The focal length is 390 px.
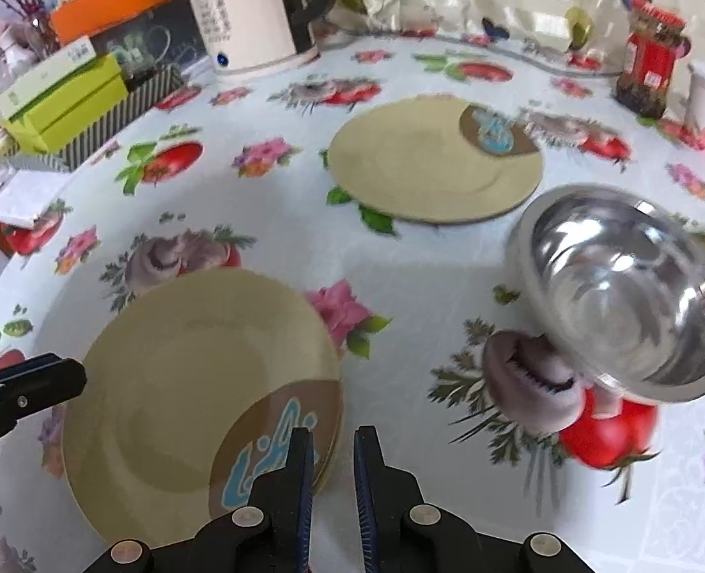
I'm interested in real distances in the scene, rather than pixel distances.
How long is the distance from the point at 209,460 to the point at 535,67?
51.7 centimetres

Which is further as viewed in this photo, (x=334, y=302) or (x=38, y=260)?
(x=38, y=260)

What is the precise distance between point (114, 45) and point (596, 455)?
2.542 feet

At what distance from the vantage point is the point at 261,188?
0.28 meters

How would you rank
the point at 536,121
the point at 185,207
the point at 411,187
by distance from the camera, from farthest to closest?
the point at 536,121 → the point at 185,207 → the point at 411,187

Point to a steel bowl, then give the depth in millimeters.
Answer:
(629, 306), 179 millimeters

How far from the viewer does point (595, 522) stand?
4.74 inches

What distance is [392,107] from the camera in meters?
0.29

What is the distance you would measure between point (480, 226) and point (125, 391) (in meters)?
0.22

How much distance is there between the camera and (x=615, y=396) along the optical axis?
15.3 centimetres

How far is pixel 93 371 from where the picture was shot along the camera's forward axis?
0.18 meters

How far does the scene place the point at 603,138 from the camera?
287 mm

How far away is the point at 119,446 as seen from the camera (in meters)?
0.15

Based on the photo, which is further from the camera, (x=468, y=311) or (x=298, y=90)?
(x=298, y=90)

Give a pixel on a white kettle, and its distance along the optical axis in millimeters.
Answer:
(252,12), 369 millimeters

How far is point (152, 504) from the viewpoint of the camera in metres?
0.14

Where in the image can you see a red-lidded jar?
[651, 63]

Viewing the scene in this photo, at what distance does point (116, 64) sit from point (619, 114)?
615 millimetres

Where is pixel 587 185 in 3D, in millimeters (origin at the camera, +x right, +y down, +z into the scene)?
(130, -60, 186)

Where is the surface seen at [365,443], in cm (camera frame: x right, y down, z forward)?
(0.4, 4.3, 10.2)
